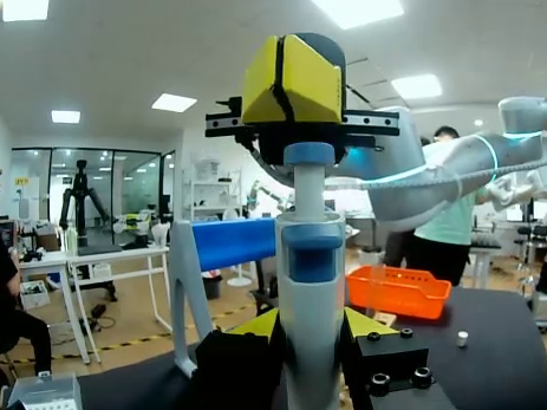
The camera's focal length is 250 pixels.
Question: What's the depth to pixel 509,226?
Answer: about 2.86 m

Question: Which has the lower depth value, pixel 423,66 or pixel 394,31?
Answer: pixel 394,31

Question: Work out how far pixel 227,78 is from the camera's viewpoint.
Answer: about 2.92 m

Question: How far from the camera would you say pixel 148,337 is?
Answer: about 1.67 m

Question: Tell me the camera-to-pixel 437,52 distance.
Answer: about 1.82 m

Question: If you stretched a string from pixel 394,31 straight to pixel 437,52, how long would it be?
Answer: about 0.60 m

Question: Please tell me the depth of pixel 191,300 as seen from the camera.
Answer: about 0.30 m

